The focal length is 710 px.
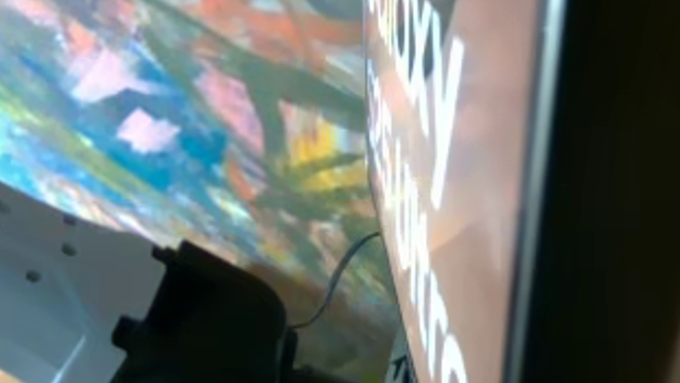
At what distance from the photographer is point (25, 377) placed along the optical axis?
0.931 feet

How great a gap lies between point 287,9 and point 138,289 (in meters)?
0.696

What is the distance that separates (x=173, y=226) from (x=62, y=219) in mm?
1287

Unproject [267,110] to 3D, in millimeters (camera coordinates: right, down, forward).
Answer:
(-107, -123, 1126)

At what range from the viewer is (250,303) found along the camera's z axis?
319 mm

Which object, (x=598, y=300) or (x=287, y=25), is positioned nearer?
(x=598, y=300)

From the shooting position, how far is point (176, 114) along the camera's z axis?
1.215m

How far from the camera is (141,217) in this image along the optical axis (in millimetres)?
1576

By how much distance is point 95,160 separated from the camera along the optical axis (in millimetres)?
1423

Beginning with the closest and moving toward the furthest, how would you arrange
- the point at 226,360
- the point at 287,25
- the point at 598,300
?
the point at 598,300 → the point at 226,360 → the point at 287,25

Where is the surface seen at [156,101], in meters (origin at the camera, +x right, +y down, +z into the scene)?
(-0.291, -0.143, 1.202)

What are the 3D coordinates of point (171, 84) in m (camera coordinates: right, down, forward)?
(-0.255, -0.164, 1.148)

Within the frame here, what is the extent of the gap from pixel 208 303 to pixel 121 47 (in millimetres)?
881

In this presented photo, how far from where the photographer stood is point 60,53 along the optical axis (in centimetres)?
117.4

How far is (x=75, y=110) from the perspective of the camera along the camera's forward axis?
1.294 m

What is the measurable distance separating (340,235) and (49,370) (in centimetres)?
111.8

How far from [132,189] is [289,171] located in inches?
15.34

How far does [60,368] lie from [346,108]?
0.816 meters

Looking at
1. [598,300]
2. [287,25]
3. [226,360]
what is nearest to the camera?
[598,300]

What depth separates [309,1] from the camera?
2.995 ft

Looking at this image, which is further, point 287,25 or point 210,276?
point 287,25

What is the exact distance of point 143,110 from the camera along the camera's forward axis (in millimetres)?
1231
